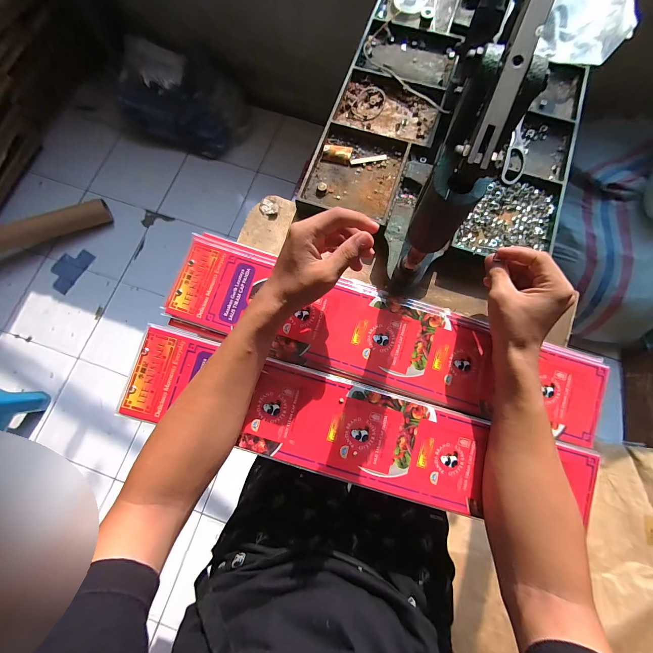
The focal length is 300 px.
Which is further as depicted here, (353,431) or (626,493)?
(626,493)

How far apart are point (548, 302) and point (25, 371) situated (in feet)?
5.49

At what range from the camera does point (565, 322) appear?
0.43 m

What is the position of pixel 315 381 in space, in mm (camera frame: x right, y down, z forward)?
(-13, 68, 368)

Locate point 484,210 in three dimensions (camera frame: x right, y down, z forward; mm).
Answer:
(226, -166, 429)

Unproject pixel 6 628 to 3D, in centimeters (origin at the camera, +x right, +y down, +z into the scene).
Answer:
(-123.2, 116.2, 115.7)

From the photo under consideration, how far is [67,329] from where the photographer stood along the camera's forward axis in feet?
3.93

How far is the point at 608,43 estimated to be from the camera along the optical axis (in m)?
0.46

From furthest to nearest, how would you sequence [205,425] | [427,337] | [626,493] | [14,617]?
[14,617] → [626,493] → [427,337] → [205,425]

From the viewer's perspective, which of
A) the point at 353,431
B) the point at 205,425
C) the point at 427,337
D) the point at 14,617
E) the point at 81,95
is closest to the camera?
the point at 205,425

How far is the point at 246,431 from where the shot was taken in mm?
361

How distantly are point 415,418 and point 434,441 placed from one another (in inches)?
1.39

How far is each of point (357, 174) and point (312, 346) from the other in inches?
10.55

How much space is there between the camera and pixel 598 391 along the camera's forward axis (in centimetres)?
38.7

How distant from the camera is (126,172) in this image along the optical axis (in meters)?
1.39

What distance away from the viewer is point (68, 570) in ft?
4.19

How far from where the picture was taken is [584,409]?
1.262 feet

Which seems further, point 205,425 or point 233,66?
point 233,66

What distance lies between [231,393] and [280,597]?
28.3cm

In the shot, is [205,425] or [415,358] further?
[415,358]

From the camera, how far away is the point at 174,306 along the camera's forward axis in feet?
1.33

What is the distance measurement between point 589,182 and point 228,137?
4.636 feet

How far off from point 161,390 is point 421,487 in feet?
1.09
